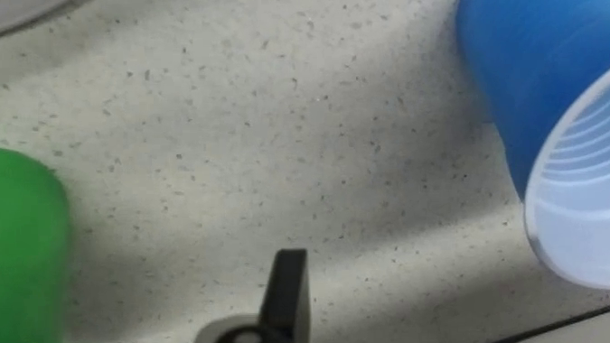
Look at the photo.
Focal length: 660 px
Which one is more distant from the lens: the speckled white bench at pixel (x=274, y=106) or the blue plastic cup at pixel (x=565, y=50)? -> The more distant is the speckled white bench.
Depth estimate for pixel (x=562, y=68), please. In cm, please. -> I'd say 17.4 cm.
Report the depth value at pixel (x=507, y=117). In cm, please. -> Maybe 19.9 cm.
I'd like the distance from the camera to pixel (x=272, y=106). In cm, please. -> 28.5 cm or so.
Determine whether pixel (x=455, y=264) is positioned at a distance of less than 60 cm from the camera. Yes or no? -> Yes.
